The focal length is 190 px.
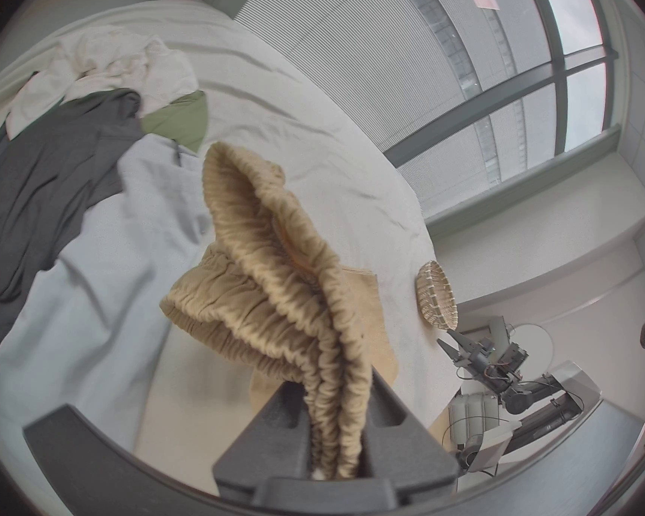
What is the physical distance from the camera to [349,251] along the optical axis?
426 mm

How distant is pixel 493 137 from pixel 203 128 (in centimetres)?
177.8

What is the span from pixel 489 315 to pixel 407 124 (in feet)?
7.102

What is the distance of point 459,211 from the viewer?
1.532m

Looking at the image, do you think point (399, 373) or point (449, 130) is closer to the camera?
point (399, 373)

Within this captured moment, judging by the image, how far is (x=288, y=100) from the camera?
47.3 cm

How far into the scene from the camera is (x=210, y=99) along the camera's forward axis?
0.268 m

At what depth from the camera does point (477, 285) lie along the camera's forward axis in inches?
62.06

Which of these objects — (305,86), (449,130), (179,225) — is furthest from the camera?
(449,130)

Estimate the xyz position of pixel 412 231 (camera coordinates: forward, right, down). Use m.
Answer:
(0.900, 0.447, -0.128)

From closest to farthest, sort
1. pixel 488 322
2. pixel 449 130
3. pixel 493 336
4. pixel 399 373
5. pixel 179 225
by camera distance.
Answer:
pixel 179 225, pixel 399 373, pixel 449 130, pixel 493 336, pixel 488 322

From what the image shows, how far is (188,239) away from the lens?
19.3cm

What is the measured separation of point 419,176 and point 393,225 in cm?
98.8

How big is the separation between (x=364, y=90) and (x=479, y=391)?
3.270m

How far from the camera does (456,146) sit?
1.108m

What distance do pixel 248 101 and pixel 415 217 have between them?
1.054 m

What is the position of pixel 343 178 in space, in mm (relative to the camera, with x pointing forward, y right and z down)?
(528, 59, -229)

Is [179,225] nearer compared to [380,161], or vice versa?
[179,225]

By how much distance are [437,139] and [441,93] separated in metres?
0.314

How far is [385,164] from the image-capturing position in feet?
3.457

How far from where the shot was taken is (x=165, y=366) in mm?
138

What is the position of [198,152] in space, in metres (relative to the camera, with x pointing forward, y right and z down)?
(0.237, -0.186, -0.156)

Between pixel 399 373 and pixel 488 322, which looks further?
pixel 488 322
